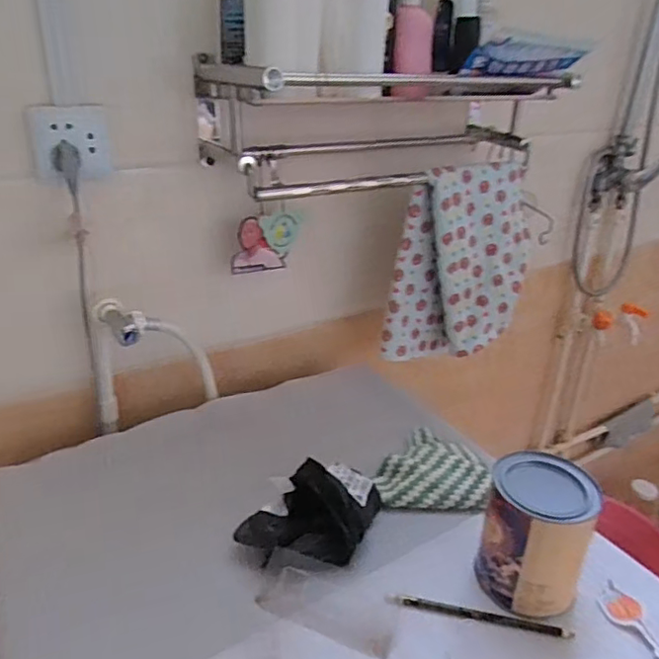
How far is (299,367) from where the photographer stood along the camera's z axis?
40.28 inches

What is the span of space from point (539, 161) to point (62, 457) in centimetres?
111.0

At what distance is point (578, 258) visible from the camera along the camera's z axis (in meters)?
1.345

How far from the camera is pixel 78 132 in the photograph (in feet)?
2.235

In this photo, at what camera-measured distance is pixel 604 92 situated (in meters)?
1.207

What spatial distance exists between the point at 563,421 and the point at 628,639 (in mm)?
1051

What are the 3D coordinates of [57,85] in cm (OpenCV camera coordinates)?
(-31.6, -28.4, 66.0)

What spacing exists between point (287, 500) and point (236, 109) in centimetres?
46.6

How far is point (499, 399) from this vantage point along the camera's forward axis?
1.381 metres

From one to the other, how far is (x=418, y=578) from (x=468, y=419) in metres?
0.795

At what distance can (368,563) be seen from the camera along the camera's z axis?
1.989 ft

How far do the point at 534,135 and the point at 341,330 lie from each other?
650 millimetres

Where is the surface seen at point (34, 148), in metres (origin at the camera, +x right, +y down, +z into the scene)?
(-0.350, -0.214, 0.674)

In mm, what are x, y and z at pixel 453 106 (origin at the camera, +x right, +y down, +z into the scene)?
(221, -396, 1013)

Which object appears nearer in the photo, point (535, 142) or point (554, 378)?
point (535, 142)

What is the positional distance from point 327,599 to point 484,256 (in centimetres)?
58.6

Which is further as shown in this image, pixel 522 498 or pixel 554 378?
pixel 554 378

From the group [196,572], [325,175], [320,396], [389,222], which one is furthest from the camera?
[325,175]

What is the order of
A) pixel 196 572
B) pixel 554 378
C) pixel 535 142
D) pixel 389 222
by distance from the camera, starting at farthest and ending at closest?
1. pixel 554 378
2. pixel 535 142
3. pixel 389 222
4. pixel 196 572

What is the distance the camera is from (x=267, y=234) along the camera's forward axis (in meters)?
0.838

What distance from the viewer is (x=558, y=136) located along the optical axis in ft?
4.101

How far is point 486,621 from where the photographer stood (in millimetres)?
561

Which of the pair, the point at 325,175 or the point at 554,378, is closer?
the point at 325,175
